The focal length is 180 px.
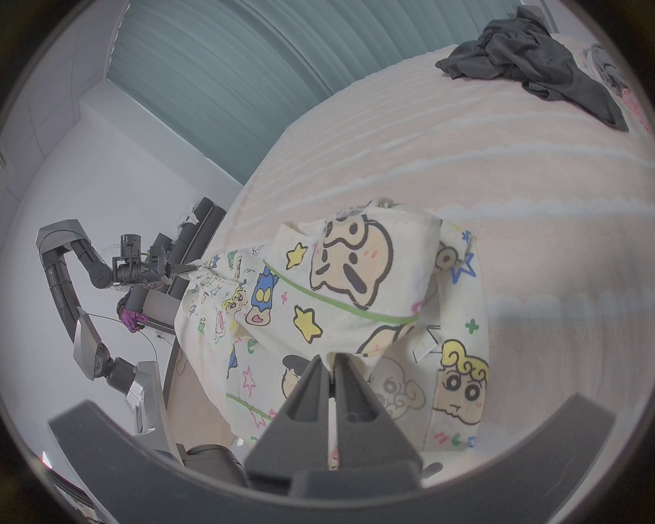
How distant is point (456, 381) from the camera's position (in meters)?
0.075

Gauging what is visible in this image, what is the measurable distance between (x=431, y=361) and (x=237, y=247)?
0.419 metres

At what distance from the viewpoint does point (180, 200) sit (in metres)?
1.625

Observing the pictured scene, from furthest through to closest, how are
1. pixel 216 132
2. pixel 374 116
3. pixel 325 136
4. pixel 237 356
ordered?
pixel 216 132 → pixel 325 136 → pixel 374 116 → pixel 237 356

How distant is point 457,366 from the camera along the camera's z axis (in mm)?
79

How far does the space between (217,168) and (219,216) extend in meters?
0.639

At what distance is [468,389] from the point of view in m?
0.069

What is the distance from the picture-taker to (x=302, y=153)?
462mm

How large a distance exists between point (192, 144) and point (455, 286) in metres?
2.694

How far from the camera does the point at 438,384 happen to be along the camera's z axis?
0.080 m

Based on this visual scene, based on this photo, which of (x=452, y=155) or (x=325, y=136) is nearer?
(x=452, y=155)

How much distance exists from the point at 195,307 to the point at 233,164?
87.08 inches

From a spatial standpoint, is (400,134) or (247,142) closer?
(400,134)

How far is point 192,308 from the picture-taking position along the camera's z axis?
1.143 feet

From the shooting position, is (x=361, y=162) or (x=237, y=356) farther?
(x=361, y=162)

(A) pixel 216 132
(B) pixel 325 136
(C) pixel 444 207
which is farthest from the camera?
(A) pixel 216 132

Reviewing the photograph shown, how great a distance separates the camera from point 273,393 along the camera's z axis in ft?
0.384

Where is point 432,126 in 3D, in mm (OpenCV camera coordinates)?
(148, -192, 188)

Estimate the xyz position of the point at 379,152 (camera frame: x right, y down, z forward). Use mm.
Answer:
(76, -161, 229)

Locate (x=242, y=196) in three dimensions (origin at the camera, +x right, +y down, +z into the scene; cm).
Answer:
(-37.1, -28.7, 69.5)

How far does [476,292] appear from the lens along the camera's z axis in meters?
0.091

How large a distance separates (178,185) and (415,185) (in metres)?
2.449

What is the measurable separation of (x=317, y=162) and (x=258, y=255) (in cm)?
23.4
